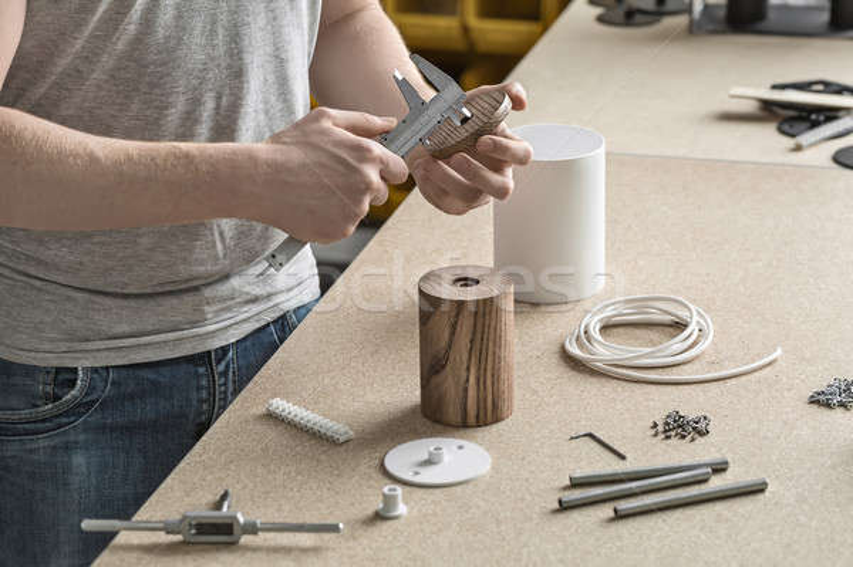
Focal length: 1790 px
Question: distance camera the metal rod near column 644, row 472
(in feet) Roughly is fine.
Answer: 5 ft.

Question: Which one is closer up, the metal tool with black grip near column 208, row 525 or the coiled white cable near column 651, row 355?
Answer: It's the metal tool with black grip.

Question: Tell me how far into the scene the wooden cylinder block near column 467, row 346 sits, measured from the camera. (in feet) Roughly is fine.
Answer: It's roughly 5 ft from the lens.

